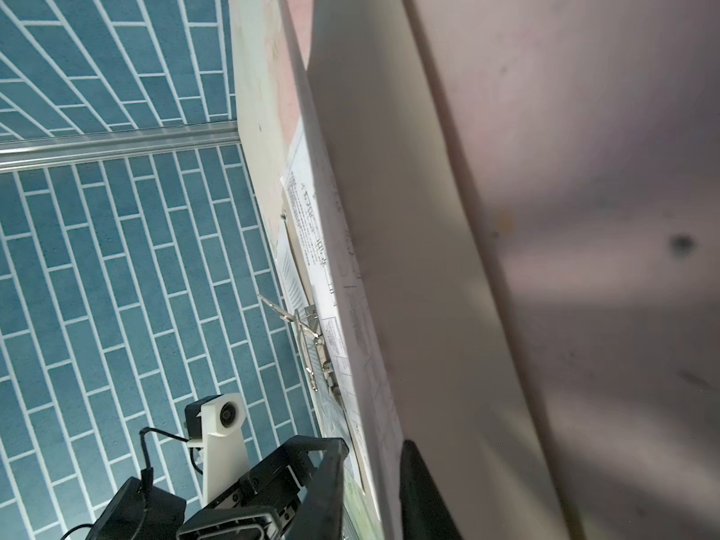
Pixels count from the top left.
> What's the distance to point 436,68 from the camera position? Reply in plain English.
The depth of point 436,68 is 7.7 cm.
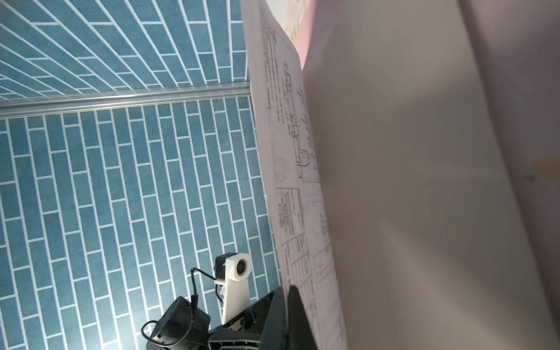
> What's the distance to point 506,222 from the camera position? Reply in plain English.
The depth of point 506,222 is 6.3 cm.
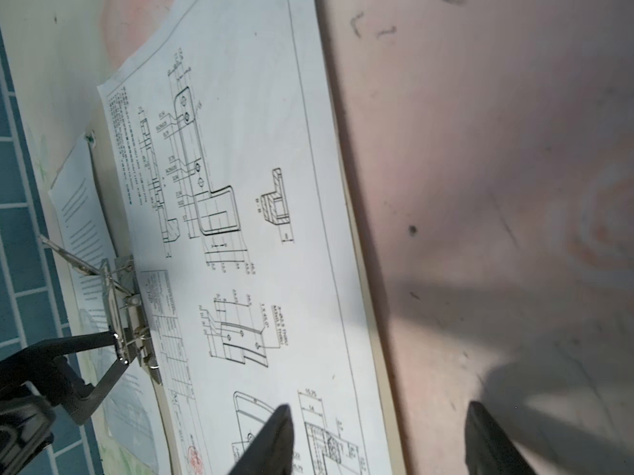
> What's the distance to point 1,98 from the camera position? Reply in plain English.
The depth of point 1,98 is 57.0 cm.
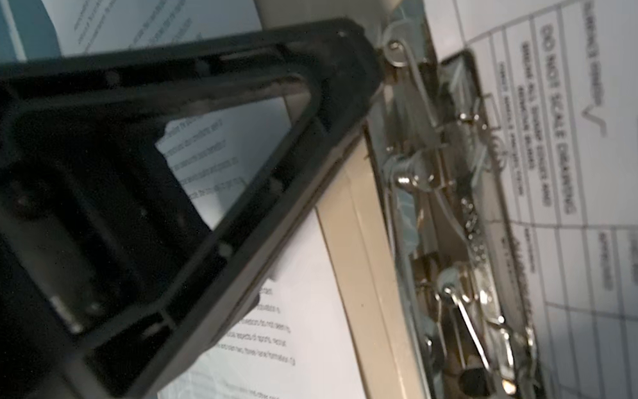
> What's the distance to point 516,361 from the camera position? Reply in plain English.
The depth of point 516,361 is 9.6 cm.
